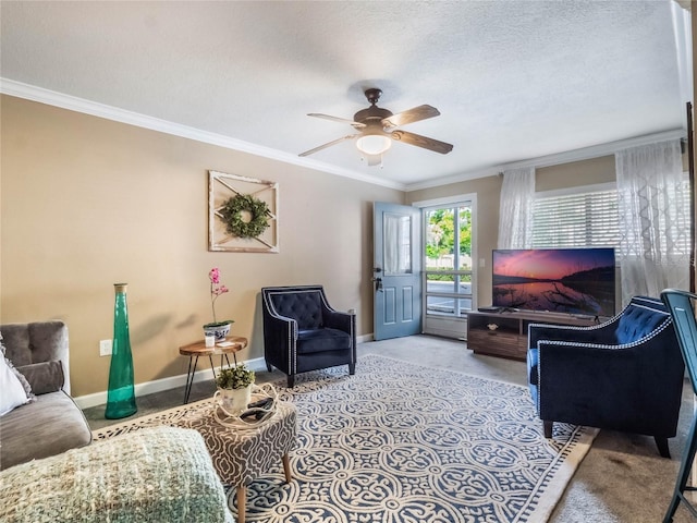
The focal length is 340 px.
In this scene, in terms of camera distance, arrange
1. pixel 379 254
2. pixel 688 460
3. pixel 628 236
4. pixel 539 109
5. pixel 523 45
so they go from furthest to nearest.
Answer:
pixel 379 254 > pixel 628 236 > pixel 539 109 > pixel 523 45 > pixel 688 460

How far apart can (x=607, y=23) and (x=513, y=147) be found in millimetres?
2024

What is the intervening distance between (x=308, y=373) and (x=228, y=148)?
250 centimetres

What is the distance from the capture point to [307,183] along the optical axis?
14.1ft

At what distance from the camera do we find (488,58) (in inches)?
85.4

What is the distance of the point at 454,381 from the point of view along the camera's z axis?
3234 millimetres

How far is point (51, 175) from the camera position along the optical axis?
2.58 metres

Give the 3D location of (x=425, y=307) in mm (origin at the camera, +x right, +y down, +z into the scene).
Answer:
(1240, 748, 5527)

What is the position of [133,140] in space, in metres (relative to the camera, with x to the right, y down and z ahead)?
(-1.86, -1.05, 2.96)

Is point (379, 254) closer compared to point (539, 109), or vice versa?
point (539, 109)

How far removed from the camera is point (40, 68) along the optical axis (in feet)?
7.38

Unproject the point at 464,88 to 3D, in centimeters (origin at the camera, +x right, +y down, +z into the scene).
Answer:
(86, -128, 254)

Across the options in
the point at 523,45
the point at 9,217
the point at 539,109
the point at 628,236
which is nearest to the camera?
the point at 523,45

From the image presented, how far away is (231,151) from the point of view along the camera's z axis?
3.60 metres

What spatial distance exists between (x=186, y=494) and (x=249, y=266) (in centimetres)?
330

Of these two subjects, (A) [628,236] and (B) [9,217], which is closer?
(B) [9,217]

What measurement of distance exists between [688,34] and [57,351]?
4.16m

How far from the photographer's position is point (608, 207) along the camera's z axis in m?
3.80

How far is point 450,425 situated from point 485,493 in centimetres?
69

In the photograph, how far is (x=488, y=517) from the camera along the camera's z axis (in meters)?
1.53

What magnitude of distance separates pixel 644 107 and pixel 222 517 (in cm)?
391

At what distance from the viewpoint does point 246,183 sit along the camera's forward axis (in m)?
3.71

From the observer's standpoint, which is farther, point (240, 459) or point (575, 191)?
point (575, 191)
